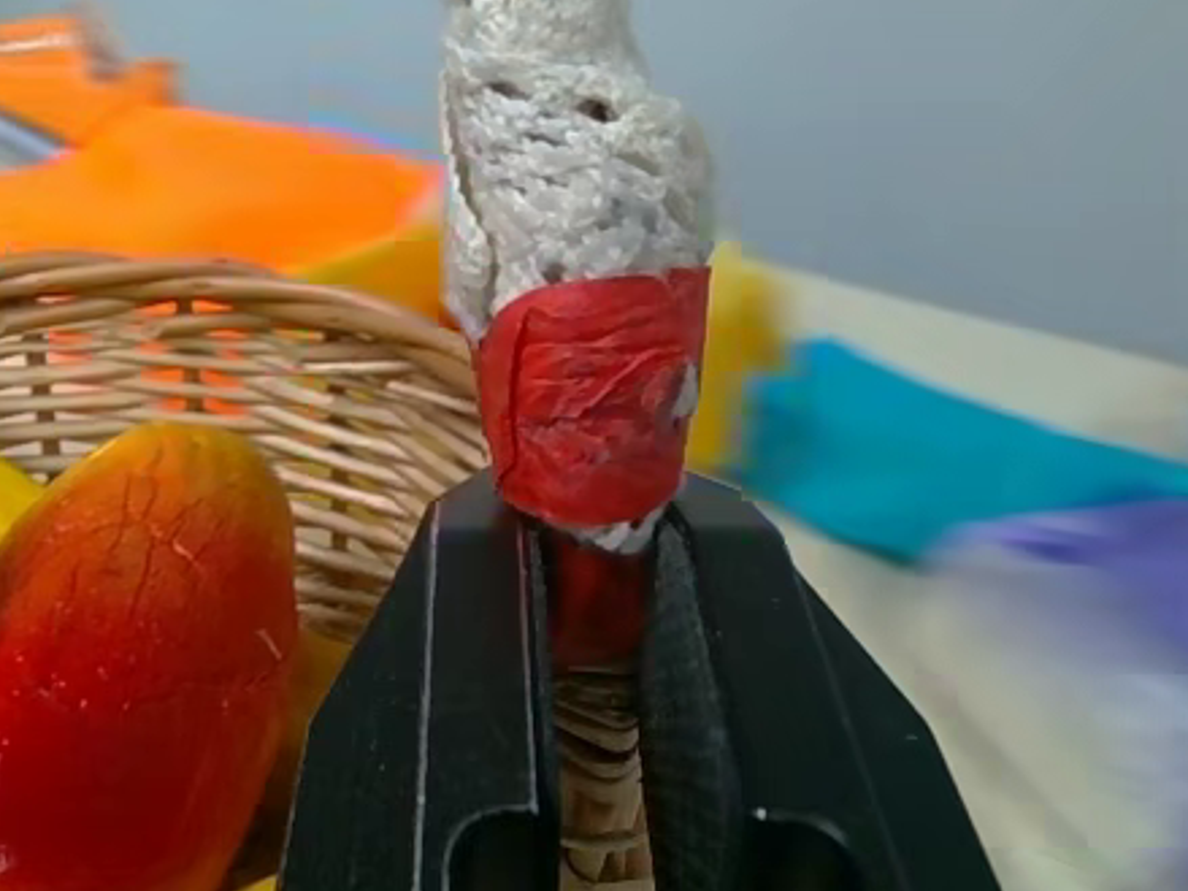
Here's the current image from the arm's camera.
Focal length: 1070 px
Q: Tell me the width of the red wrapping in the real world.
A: 15 millimetres
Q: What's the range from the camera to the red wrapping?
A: 72 millimetres
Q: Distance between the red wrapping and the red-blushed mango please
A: 77 millimetres
